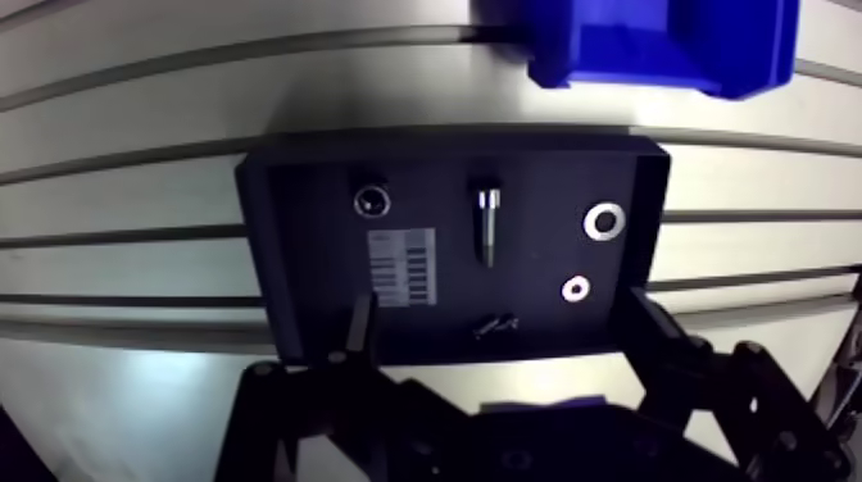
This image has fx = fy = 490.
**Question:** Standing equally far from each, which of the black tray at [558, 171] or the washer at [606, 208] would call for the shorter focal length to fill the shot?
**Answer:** The black tray

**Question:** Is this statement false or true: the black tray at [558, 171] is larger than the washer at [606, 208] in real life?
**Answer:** True

